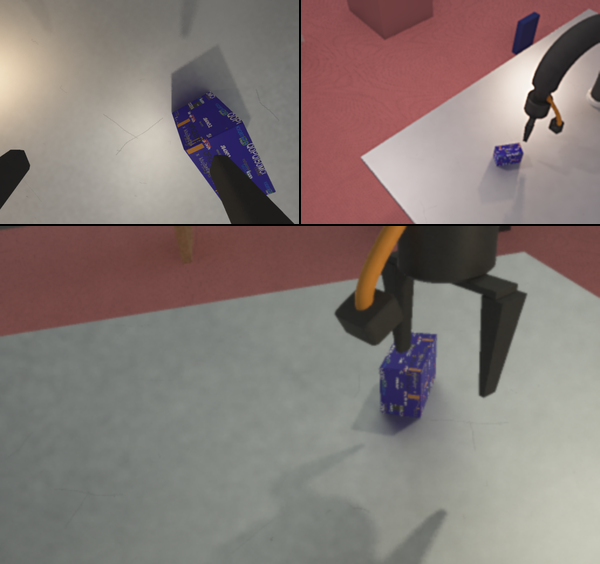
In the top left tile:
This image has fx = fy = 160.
Operator: The box, left or right of the fingertips, and how much, in centimetres?
Robot: Estimate: 6.4 cm right.
Operator: How far away does the box sit from the point where this was shot, in centimetres?
Robot: I'd say 10.7 cm.
